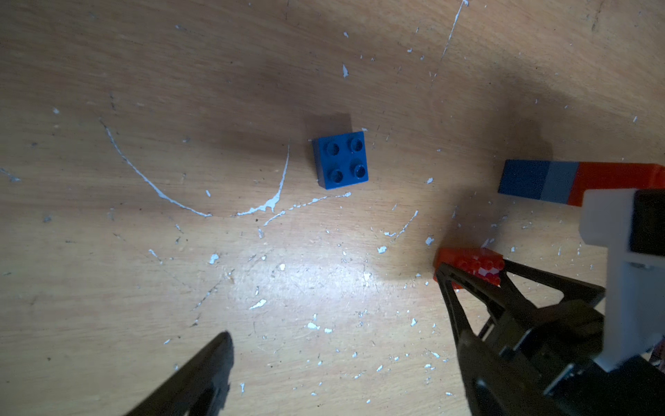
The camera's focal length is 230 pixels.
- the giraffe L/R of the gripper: right
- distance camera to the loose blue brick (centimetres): 15.3
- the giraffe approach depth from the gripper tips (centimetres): 10.5
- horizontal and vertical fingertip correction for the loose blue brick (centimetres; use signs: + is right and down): 0.0, -4.6
